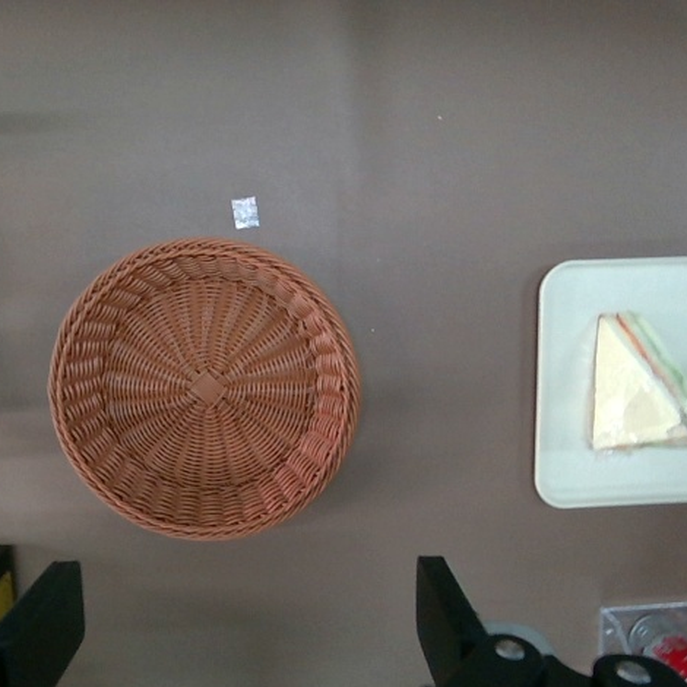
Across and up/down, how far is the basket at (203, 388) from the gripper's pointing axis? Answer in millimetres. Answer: 71 mm to the left, 46 mm down
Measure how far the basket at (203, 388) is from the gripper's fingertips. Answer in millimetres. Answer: around 425 mm
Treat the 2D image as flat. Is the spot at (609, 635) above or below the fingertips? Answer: below
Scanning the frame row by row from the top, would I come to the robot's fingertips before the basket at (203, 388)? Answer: no
